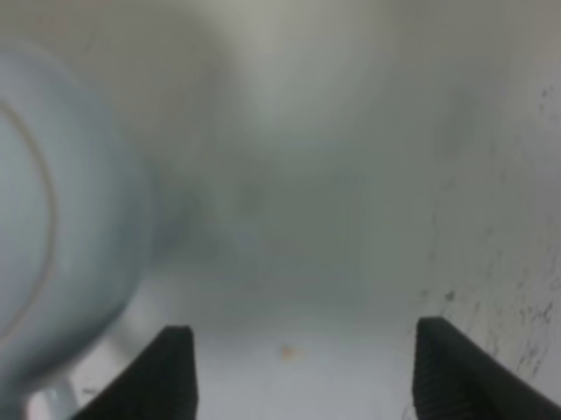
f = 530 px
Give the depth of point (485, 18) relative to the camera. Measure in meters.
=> 0.184 m
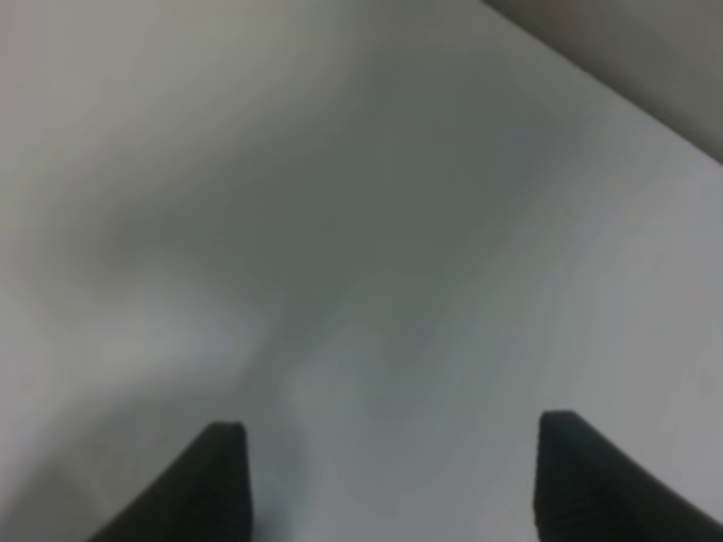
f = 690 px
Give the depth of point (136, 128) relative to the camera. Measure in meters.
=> 0.184 m
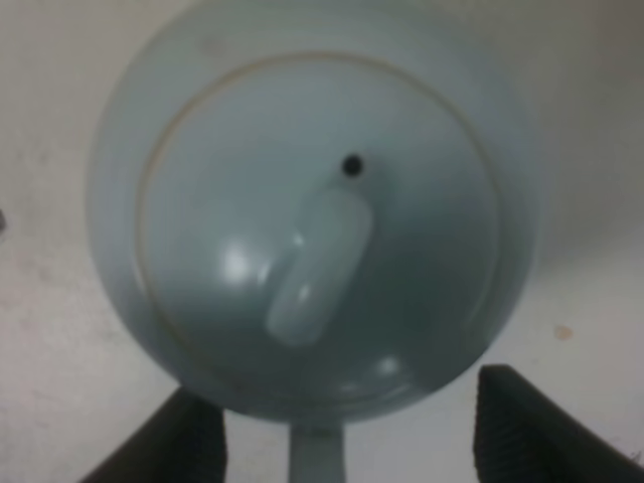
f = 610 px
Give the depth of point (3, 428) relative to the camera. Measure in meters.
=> 0.178 m
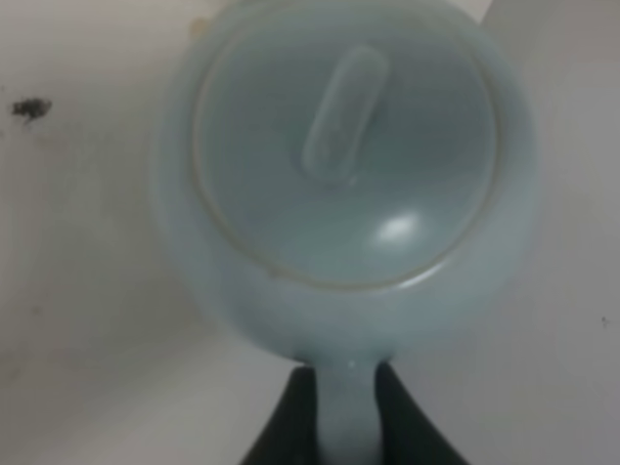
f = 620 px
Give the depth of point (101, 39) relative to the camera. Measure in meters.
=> 0.177 m
